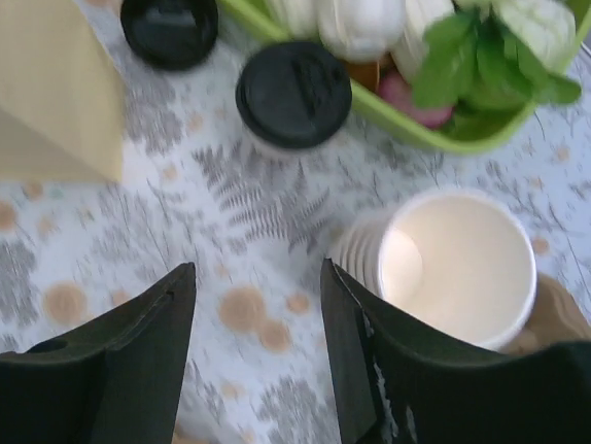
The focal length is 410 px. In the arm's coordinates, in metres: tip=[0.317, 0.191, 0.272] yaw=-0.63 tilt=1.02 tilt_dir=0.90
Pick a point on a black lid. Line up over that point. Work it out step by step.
Black lid: at (169, 13)
Spot straight below the gripper: (247, 277)
Offset right in the image ≈ -0.079 m
Offset up in the image ≈ 0.256 m
Image right, in the arm's axes = (cos(yaw), sin(yaw)) = (cos(-0.63), sin(-0.63)) = (0.808, -0.589)
Image up, in the arm's axes = (-sin(yaw), cos(yaw)) = (0.589, 0.808)
Move = offset right × image right + offset up × image up = -0.079 × (0.808, -0.589) + 0.256 × (0.589, 0.808) = (0.087, 0.253) m
Goal = tip + move = (0.317, 0.191) + (0.087, 0.253) = (0.404, 0.444) m
Length of the move = √(0.087² + 0.253²) = 0.268 m
Already lined up (within 0.02 m)? 0.268 ≥ 0.02, so no
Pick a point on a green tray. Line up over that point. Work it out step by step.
Green tray: at (244, 5)
Spot straight below the gripper: (247, 277)
Offset right in the image ≈ -0.005 m
Offset up in the image ≈ 0.231 m
Image right, in the arm's axes = (cos(yaw), sin(yaw)) = (cos(-0.63), sin(-0.63)) = (0.808, -0.589)
Image up, in the arm's axes = (-sin(yaw), cos(yaw)) = (0.589, 0.808)
Move = offset right × image right + offset up × image up = -0.005 × (0.808, -0.589) + 0.231 × (0.589, 0.808) = (0.132, 0.190) m
Goal = tip + move = (0.317, 0.191) + (0.132, 0.190) = (0.449, 0.381) m
Length of the move = √(0.132² + 0.190²) = 0.231 m
Already lined up (within 0.02 m)? 0.231 ≥ 0.02, so no
